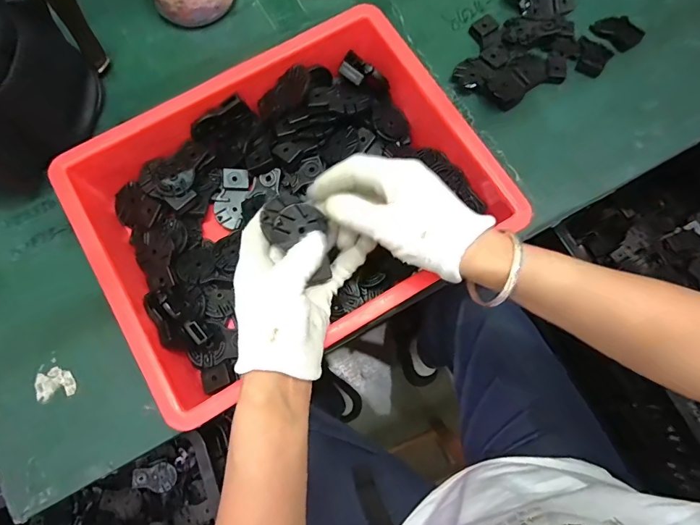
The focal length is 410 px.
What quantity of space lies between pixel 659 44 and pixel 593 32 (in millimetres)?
75

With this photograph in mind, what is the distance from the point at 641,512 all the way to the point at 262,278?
332 mm

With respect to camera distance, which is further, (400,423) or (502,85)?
(400,423)

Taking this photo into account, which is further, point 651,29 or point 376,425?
point 376,425

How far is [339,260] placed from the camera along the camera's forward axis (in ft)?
1.08

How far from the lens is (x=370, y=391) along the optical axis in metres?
1.09

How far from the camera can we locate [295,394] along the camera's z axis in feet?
0.90

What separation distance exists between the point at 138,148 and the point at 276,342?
0.907 feet

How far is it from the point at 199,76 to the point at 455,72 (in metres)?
0.30

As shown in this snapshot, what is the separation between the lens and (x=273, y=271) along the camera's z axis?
297 millimetres

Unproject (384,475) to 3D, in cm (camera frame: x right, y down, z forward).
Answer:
(4.4, 28.1, 53.1)

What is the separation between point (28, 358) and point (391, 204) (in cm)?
37.3

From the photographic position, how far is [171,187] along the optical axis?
0.38m

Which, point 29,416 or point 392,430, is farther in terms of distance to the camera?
point 392,430

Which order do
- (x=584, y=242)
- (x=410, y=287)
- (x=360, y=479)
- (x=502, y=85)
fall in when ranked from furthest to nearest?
(x=584, y=242) > (x=360, y=479) > (x=502, y=85) > (x=410, y=287)

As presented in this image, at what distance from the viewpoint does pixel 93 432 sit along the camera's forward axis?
0.37 meters

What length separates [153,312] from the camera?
1.115 feet

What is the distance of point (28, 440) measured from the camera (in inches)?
13.85

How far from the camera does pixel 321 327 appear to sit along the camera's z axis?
0.991 ft

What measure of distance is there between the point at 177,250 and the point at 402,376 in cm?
82.6

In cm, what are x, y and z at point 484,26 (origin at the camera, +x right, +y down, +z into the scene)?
(15.4, -27.3, 49.5)

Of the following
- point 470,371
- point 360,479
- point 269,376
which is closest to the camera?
point 269,376

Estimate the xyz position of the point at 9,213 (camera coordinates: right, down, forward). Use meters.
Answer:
(-0.358, -0.051, 0.406)
